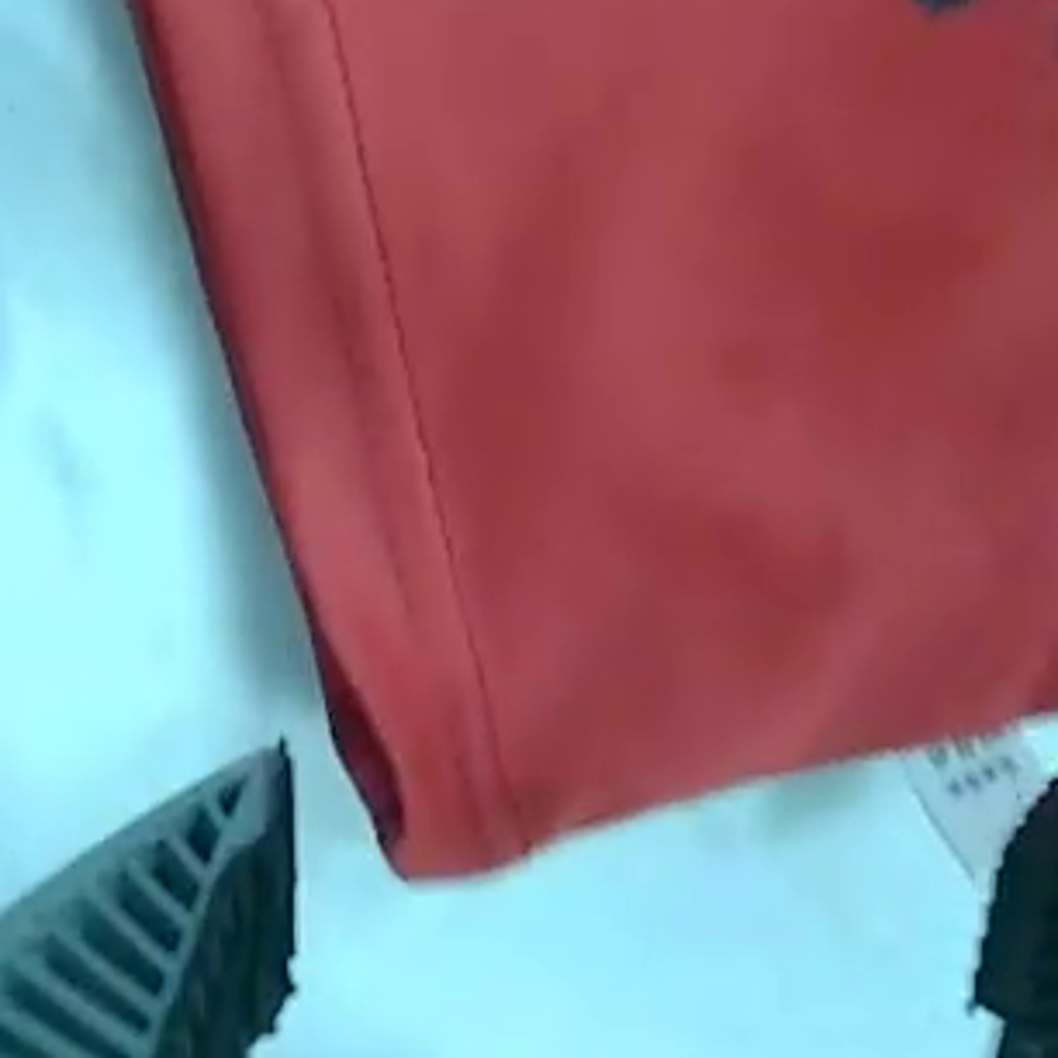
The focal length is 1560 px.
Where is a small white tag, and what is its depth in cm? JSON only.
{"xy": [976, 786], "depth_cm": 19.7}
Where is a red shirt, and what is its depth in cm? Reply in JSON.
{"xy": [838, 164], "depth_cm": 16.7}
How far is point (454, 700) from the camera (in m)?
0.188
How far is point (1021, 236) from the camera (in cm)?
17.0
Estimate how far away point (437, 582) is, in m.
0.184
